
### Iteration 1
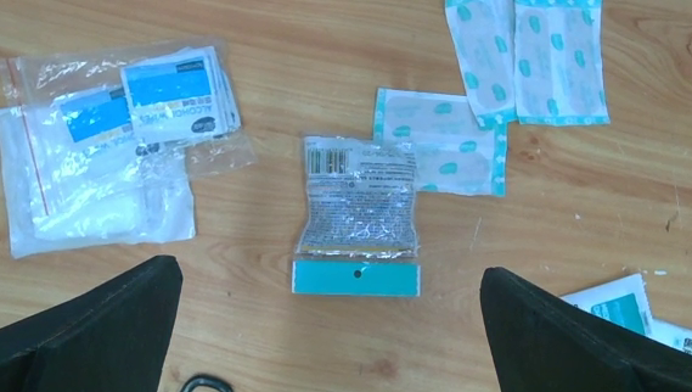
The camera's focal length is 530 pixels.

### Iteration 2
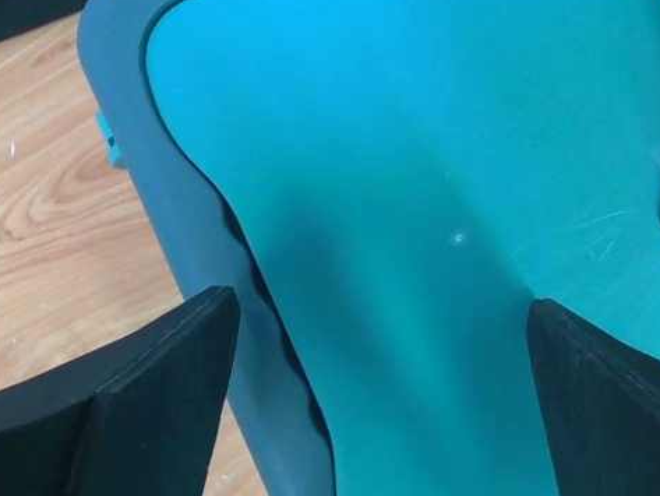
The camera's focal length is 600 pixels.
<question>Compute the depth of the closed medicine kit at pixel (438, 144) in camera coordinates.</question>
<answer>15.1 centimeters or so.</answer>
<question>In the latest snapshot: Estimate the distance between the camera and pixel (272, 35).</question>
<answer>Looks like 15.7 centimeters.</answer>
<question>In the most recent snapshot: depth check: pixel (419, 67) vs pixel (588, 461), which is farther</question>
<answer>Pixel (419, 67), by depth.</answer>
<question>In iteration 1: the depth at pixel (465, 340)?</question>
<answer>34.1 centimeters or so.</answer>
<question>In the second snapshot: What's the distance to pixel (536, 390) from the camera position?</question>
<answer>Its depth is about 14.8 centimeters.</answer>
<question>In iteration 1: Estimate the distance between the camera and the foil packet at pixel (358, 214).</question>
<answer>Roughly 31.9 centimeters from the viewpoint.</answer>
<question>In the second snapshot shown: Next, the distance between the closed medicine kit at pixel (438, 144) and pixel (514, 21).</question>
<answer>Roughly 3.7 centimeters in a straight line.</answer>
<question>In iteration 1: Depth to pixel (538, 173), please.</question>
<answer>The camera is 35.0 centimeters from pixel (538, 173).</answer>
